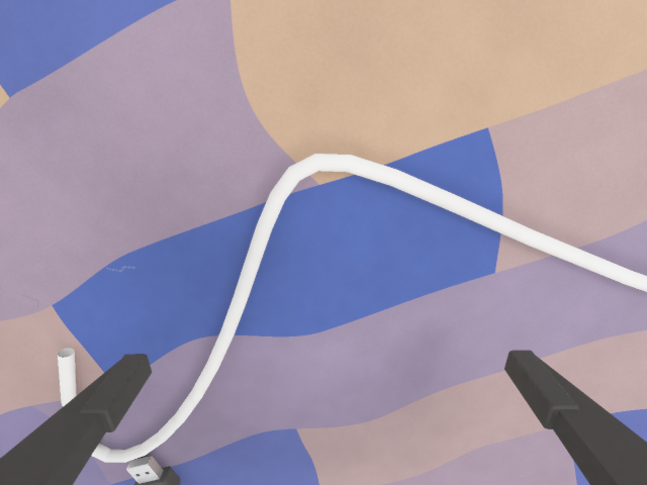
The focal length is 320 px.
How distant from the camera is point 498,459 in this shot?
0.534 feet

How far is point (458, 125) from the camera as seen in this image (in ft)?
0.331

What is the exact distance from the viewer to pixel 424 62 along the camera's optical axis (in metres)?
0.094

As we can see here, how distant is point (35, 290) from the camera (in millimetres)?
125

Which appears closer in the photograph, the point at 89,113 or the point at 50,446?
the point at 50,446

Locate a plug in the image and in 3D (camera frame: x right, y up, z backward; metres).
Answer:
(152, 472), at (-0.084, -0.113, -0.158)

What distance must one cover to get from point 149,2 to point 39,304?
0.118m

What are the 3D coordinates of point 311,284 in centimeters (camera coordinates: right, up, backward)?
(-0.4, -1.6, -12.3)

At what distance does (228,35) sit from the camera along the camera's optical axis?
0.092 metres

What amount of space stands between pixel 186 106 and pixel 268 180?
0.033m

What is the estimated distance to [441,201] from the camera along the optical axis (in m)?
0.105

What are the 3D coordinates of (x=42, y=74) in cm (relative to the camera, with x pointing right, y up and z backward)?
(-8.3, 5.0, -9.6)

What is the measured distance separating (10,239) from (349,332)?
130 mm

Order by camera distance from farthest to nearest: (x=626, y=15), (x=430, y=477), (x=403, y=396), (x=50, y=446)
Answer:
(x=430, y=477)
(x=403, y=396)
(x=626, y=15)
(x=50, y=446)

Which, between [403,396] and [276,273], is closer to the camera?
[276,273]

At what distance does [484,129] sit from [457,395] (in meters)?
0.114

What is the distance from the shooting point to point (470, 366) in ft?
0.456

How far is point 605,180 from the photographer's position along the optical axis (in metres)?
0.107
